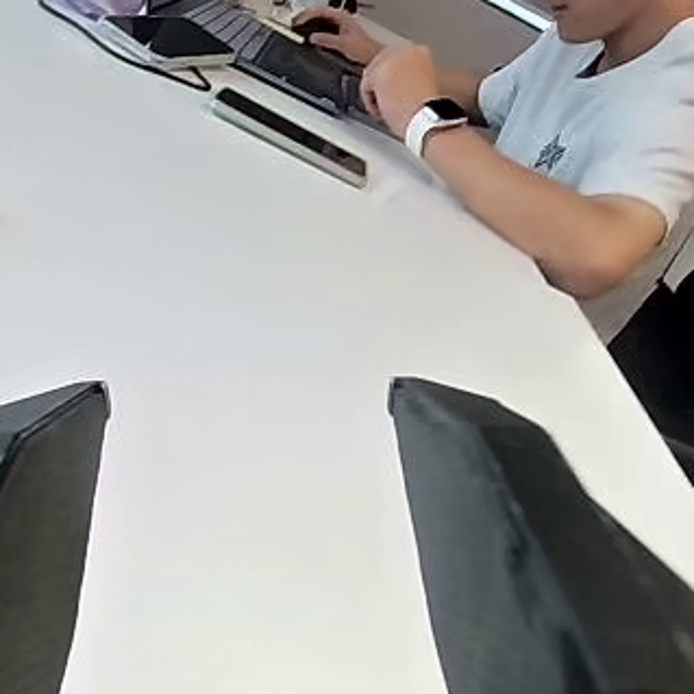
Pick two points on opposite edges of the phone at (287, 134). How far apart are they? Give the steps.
Physical size: about 14.6 cm
Edges: (214, 97), (365, 175)
Size in the image = sqrt((365 - 214)^2 + (175 - 97)^2) = 170 px
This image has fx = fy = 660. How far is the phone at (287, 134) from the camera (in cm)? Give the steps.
Distance from the camera = focal length * physical size / size in the image = 660 * 14.6 / 170 = 56.7 cm
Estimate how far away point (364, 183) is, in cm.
57.2
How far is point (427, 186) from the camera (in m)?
0.677
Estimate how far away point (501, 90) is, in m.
0.939
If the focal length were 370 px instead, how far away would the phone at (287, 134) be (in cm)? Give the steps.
Distance from the camera = focal length * physical size / size in the image = 370 * 14.6 / 170 = 31.8 cm
